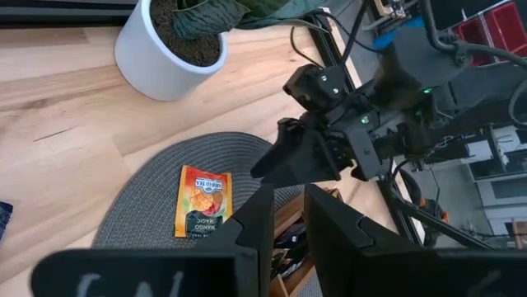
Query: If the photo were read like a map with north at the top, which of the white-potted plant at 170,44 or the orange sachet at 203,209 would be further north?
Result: the white-potted plant
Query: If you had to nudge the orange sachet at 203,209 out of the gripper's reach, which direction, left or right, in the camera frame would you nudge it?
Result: left
